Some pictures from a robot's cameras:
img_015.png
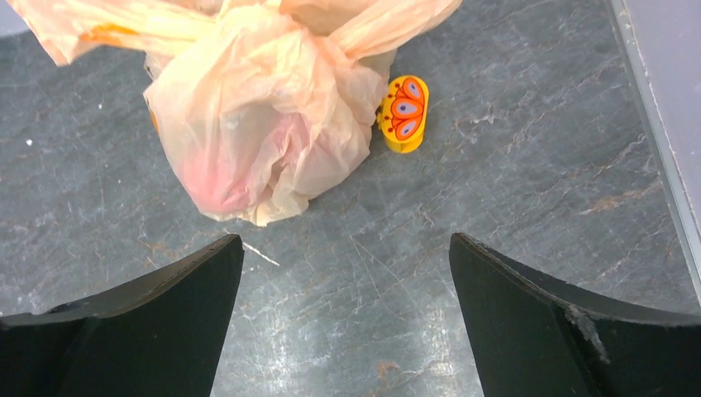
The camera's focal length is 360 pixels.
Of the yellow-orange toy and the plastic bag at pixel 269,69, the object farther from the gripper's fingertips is the yellow-orange toy.
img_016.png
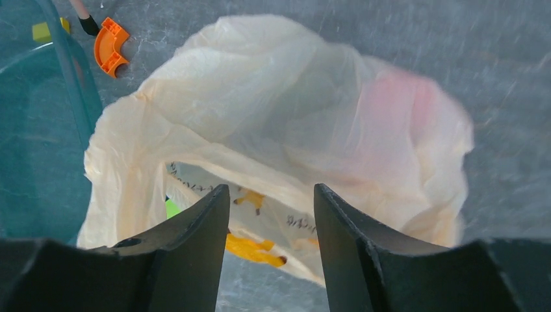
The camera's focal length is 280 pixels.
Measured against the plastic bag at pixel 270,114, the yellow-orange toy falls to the left in the image.
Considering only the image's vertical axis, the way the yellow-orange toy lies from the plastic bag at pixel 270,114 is up.
